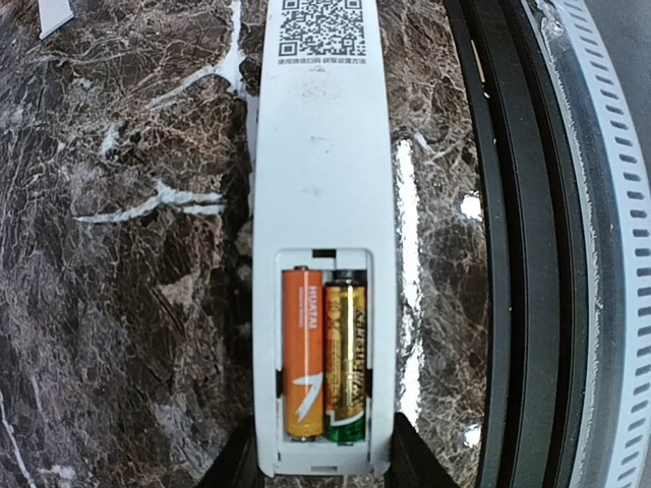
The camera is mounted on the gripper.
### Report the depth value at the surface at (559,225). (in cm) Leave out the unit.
13.8

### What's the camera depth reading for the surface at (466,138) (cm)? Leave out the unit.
14.2

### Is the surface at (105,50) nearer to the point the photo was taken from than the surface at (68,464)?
no

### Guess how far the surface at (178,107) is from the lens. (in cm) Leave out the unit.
14.1

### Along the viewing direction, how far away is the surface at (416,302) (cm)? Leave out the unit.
13.1

